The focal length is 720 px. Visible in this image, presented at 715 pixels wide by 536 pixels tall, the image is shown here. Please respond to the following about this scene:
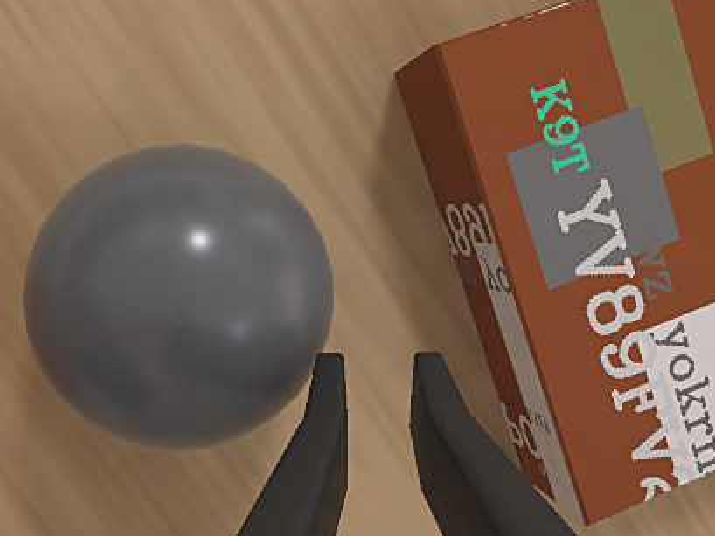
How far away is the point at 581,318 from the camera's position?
0.150 meters

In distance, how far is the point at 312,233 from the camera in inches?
4.94

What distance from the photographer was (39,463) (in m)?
0.156

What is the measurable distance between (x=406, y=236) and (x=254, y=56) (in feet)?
0.178

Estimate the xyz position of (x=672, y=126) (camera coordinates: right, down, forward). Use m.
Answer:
(0.064, -0.029, 0.151)

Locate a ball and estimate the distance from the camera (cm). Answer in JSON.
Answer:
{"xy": [179, 297], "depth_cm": 10.5}

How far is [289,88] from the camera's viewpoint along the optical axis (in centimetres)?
16.2

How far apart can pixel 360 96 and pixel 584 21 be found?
0.163ft

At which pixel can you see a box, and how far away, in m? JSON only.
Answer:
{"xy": [628, 234], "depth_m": 0.150}

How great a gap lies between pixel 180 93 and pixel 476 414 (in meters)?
0.103

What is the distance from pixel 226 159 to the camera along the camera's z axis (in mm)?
122

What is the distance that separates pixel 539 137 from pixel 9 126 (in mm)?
111

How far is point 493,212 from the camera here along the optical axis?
0.144 m

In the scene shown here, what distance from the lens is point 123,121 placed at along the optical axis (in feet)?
0.508

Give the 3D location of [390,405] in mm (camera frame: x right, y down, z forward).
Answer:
(8, 33, 173)

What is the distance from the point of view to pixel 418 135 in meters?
0.166
